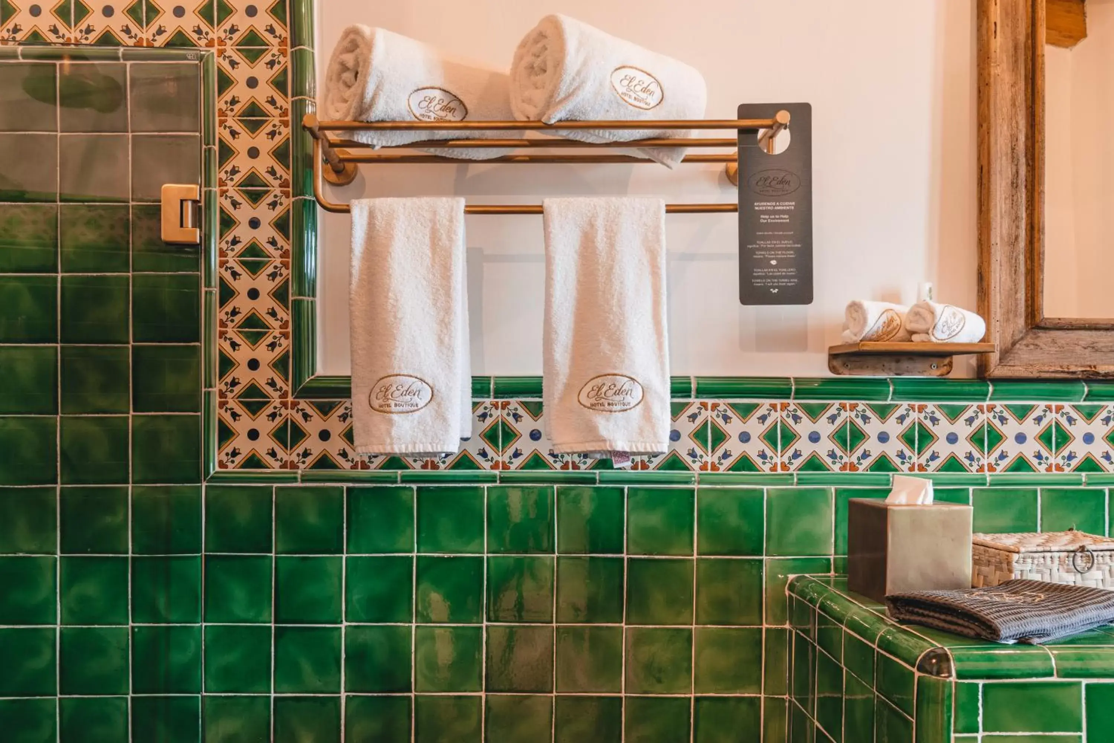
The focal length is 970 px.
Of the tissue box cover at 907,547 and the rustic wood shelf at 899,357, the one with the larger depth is the rustic wood shelf.
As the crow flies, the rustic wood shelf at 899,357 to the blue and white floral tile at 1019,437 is 21 cm.
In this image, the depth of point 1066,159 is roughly 139 cm.
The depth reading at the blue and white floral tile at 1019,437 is 139 cm.
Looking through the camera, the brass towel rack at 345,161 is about 134 cm away.
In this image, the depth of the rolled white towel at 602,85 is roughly 121 cm.
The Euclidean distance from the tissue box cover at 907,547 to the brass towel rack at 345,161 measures 89 cm.
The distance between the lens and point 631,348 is 124 cm.
